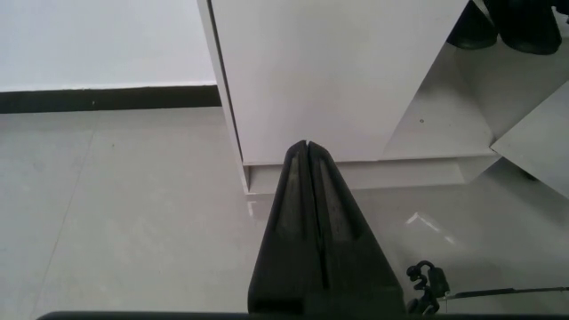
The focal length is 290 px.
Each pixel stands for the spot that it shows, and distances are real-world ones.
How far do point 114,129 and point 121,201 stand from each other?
0.16 metres

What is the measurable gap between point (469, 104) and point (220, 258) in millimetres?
479

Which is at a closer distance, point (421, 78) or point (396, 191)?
point (421, 78)

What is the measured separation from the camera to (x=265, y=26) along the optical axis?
23.7 cm

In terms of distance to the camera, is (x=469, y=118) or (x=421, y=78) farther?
(x=469, y=118)

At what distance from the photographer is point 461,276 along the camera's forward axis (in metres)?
0.47

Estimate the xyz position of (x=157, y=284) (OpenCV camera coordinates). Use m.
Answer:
(-0.189, 0.189, 0.449)

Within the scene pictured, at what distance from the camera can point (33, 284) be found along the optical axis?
1.465 ft

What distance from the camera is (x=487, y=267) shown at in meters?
0.48

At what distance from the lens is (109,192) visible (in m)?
0.52

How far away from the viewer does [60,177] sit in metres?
0.53

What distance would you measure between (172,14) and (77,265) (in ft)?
1.39

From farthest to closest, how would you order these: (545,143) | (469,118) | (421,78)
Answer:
(469,118)
(545,143)
(421,78)

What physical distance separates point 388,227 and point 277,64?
36.3 cm

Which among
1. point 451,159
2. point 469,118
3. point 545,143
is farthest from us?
point 451,159

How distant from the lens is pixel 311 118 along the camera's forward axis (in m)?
0.34

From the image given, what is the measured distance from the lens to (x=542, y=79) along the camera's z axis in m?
0.35

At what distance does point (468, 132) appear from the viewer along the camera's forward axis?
452 mm

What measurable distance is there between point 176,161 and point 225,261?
213 millimetres

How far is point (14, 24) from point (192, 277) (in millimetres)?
482

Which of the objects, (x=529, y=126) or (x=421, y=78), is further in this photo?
(x=529, y=126)

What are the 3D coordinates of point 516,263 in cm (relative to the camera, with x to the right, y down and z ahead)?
(39.8, 16.9, 48.0)

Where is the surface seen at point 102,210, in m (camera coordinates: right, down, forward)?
(-0.308, 0.082, 0.505)
